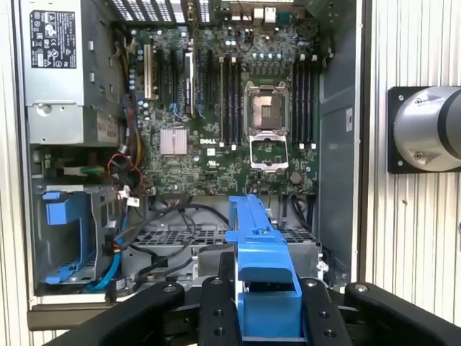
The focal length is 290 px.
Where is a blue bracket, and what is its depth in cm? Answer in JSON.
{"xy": [269, 313], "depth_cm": 9.9}
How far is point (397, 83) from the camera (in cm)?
53.0
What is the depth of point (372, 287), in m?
0.112
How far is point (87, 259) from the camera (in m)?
0.398
